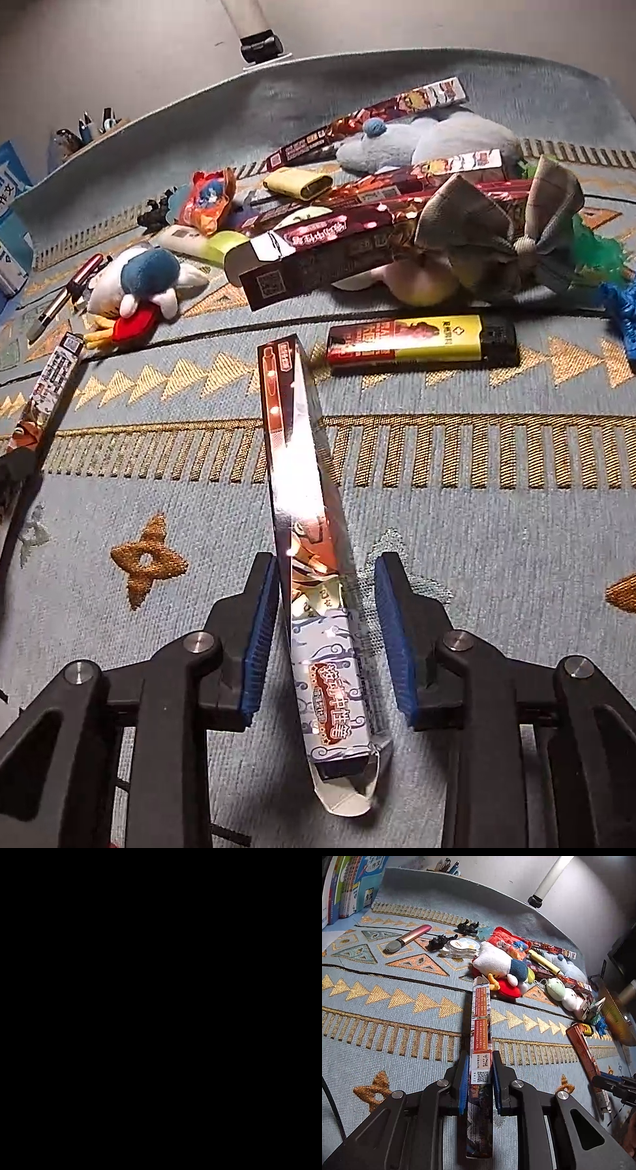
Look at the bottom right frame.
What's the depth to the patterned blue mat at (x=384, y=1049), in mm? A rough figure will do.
Approx. 103 millimeters.

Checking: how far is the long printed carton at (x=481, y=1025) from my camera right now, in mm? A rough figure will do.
Approx. 127 millimeters.

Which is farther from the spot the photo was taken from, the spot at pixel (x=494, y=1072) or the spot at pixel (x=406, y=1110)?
The spot at pixel (x=494, y=1072).

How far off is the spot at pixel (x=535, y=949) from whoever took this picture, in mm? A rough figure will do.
Approx. 321 millimeters.

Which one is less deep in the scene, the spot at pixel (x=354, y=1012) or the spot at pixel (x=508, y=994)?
The spot at pixel (x=354, y=1012).

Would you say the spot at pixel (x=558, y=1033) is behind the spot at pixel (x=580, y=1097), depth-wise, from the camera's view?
Yep.

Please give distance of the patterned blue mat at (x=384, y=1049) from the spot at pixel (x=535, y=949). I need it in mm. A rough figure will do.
Approx. 359 millimeters.

